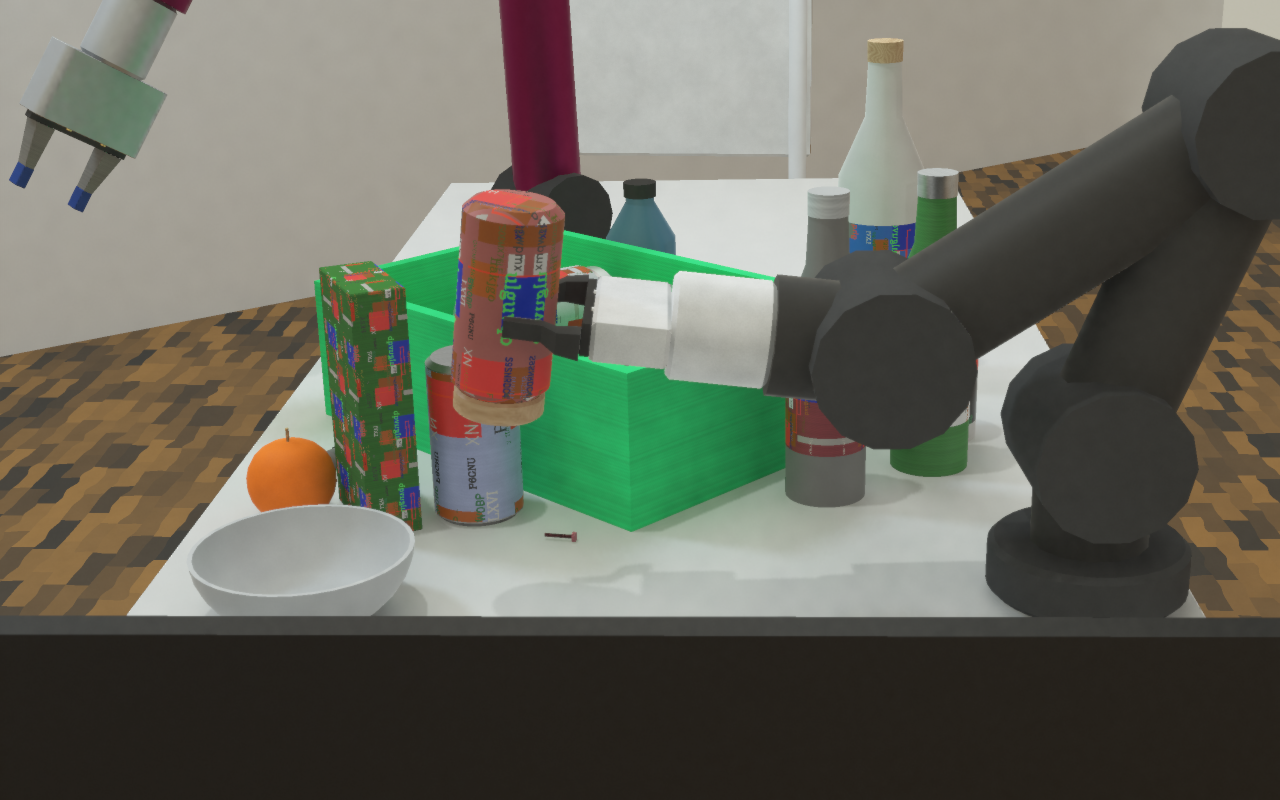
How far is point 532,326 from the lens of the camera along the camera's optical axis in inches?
39.98

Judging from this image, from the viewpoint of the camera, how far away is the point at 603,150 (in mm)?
2720

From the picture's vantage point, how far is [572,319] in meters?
1.467

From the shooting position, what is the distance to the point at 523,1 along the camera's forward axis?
164.2 centimetres

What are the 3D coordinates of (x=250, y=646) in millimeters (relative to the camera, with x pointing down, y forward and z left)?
(117, 808, 185)

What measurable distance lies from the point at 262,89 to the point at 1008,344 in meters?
2.671

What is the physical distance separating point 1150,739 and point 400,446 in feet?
1.947

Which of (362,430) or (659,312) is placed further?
(362,430)

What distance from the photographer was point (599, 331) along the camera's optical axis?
1011 mm

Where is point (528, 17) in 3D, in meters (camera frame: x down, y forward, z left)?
(-0.370, 1.647, 0.108)

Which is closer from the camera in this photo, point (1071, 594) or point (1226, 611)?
point (1071, 594)

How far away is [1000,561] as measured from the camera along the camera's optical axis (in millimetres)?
1091

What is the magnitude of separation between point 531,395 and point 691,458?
0.231 m

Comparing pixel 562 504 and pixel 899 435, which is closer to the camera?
pixel 899 435

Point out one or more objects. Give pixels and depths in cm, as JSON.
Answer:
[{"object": "box", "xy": [371, 390], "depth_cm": 118.9}, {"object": "can", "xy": [469, 456], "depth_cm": 121.8}]

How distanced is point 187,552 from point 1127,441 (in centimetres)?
64.7

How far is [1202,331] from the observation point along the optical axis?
3.373 ft

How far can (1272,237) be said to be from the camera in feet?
14.554
